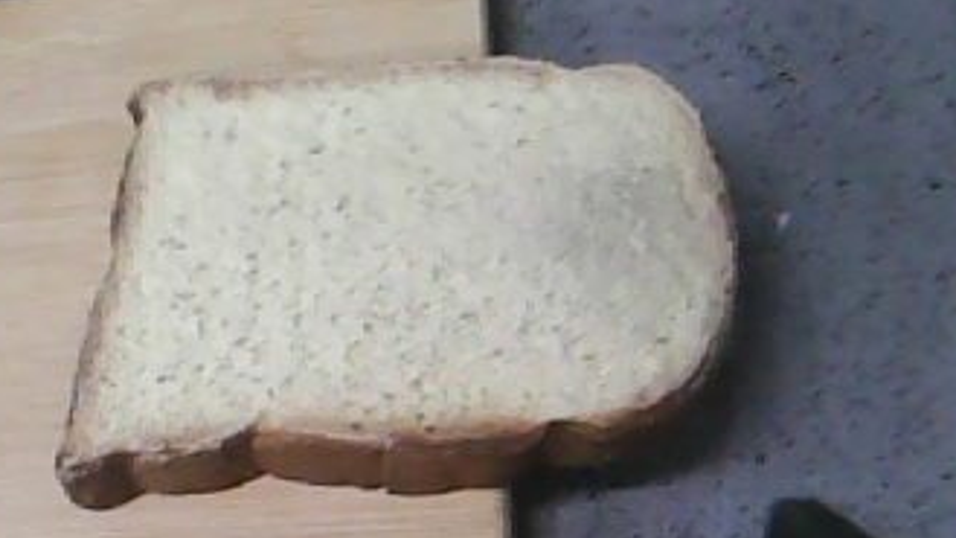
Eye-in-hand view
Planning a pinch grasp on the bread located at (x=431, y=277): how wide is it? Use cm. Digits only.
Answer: 13.5
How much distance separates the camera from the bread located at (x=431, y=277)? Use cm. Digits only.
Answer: 30.2
